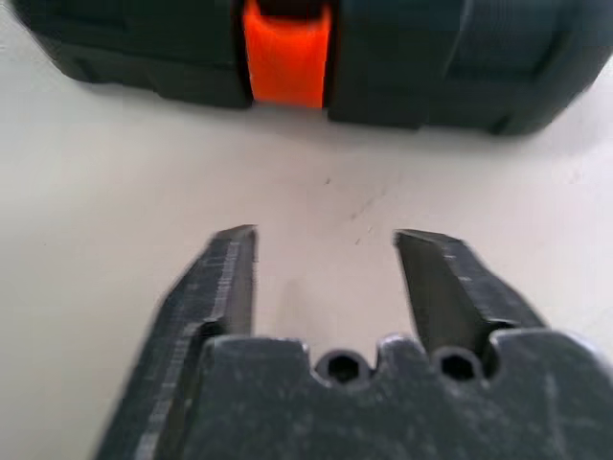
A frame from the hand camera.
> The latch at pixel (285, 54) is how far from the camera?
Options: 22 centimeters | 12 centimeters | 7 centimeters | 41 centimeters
12 centimeters
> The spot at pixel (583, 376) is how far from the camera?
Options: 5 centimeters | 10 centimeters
5 centimeters
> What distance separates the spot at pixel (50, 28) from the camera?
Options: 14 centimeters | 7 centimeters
14 centimeters
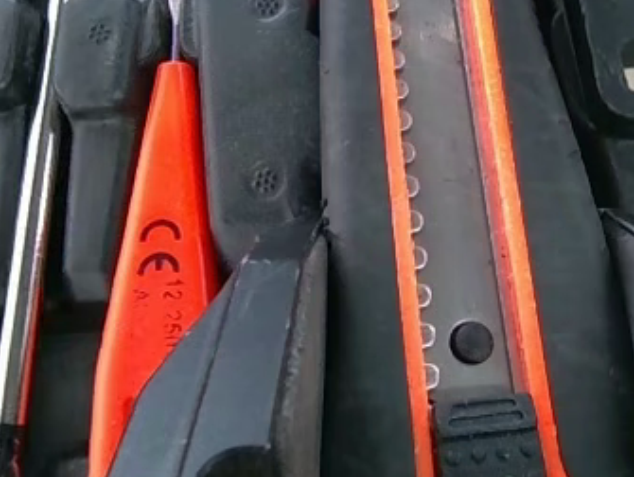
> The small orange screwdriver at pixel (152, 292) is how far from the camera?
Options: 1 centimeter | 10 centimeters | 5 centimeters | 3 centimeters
10 centimeters
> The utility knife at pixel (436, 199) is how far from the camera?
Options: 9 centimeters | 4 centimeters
9 centimeters
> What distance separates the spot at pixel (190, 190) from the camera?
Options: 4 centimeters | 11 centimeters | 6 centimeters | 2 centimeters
11 centimeters
